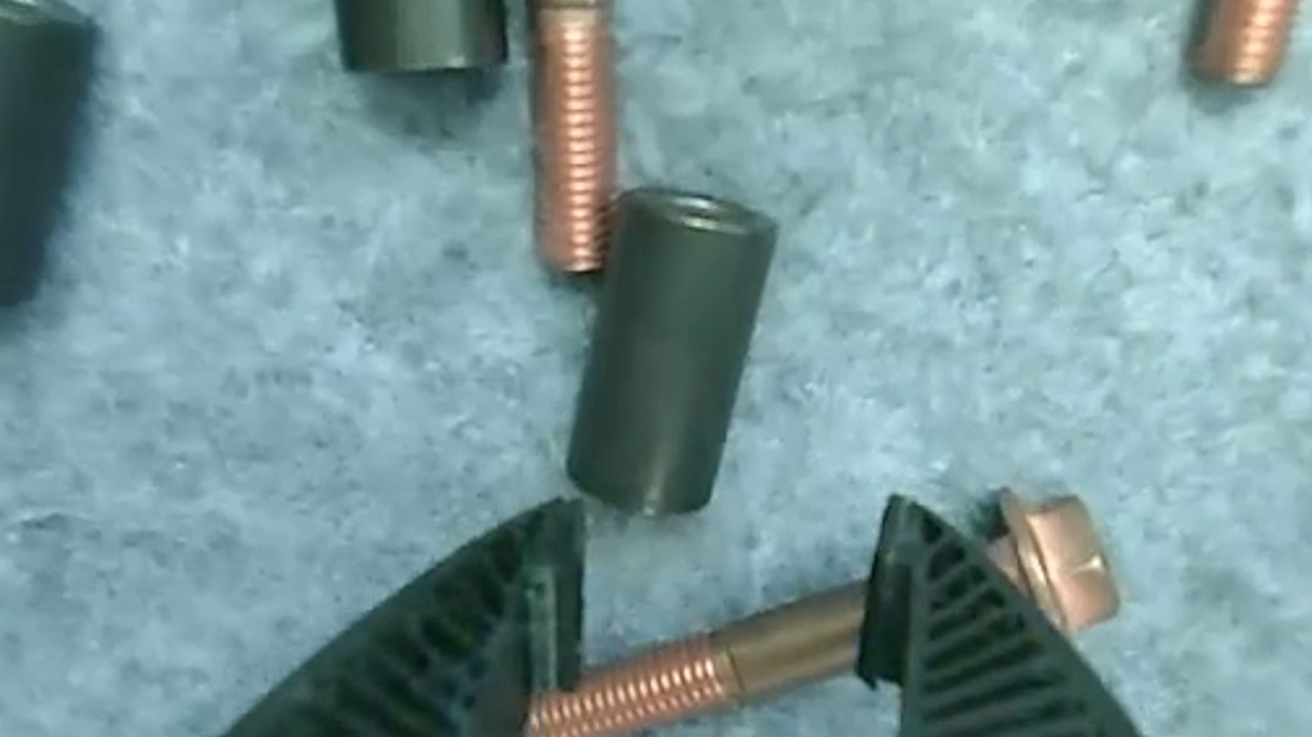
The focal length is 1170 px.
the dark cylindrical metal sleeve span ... 0.04 meters
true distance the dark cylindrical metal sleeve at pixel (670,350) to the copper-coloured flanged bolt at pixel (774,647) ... 0.04 meters
